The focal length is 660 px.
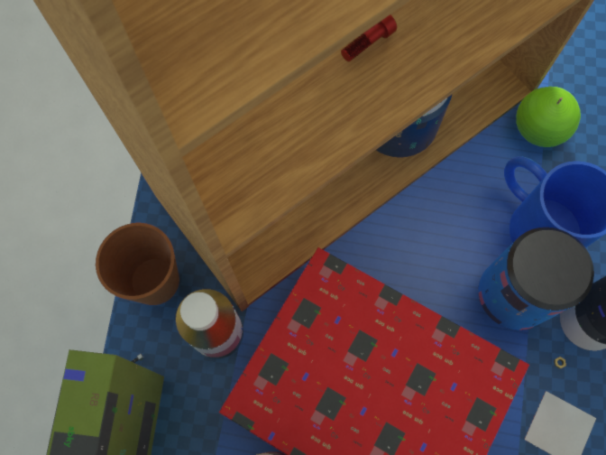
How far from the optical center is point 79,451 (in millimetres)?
465

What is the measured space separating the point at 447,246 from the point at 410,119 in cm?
20.9

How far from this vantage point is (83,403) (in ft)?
1.561

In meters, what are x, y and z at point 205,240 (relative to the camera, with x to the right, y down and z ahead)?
(-0.064, 0.009, 0.432)

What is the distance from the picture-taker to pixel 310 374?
23.16 inches

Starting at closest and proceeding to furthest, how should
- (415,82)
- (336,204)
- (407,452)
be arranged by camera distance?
(415,82) < (407,452) < (336,204)

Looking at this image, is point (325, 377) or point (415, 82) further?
point (325, 377)

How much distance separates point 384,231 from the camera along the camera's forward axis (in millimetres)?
692

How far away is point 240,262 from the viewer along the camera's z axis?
2.212 feet

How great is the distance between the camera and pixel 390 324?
60.1 cm

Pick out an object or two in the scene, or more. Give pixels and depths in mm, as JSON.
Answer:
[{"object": "tile", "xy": [559, 427], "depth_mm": 630}, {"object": "bolt", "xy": [370, 38], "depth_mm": 525}, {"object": "bottle", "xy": [209, 323], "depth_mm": 543}, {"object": "box", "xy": [371, 374], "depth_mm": 588}]

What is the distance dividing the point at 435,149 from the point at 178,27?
0.432 metres

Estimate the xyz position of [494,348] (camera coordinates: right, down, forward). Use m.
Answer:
(0.172, 0.108, 0.594)

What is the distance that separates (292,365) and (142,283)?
7.45 inches

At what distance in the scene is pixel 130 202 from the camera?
5.227ft

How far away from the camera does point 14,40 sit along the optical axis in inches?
68.49

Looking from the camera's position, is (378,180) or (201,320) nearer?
(201,320)

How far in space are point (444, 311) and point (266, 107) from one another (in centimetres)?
28.6
